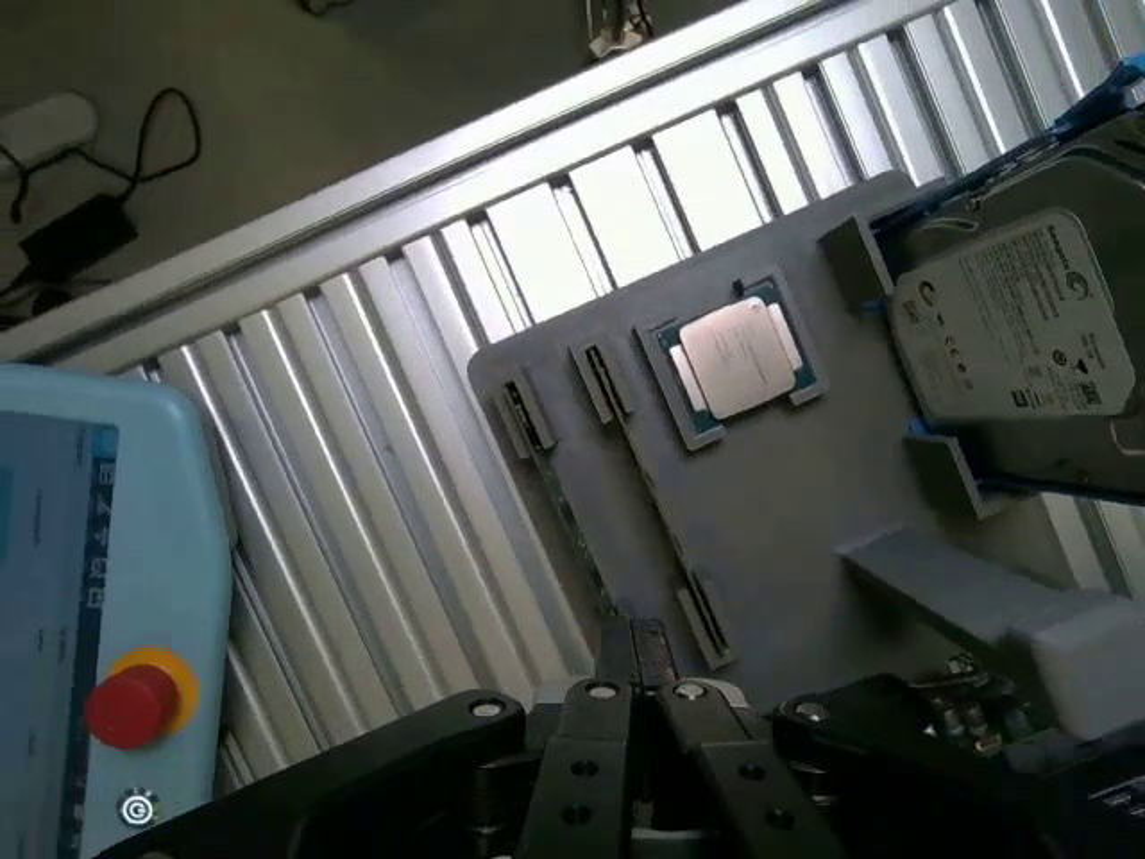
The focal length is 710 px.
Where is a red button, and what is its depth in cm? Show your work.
Position in the image: (129, 711)
Edges: (116, 675), (149, 741)
Size in pixels = √((149 - 116)² + (741 - 675)²) = 74 px
Actual size ≈ 2.8 cm
Depth = focal length · actual size / size in pixels = 710 · 2.8 / 74 = 26.9 cm
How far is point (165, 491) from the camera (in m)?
0.281
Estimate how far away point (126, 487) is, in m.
0.282
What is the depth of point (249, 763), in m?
0.324
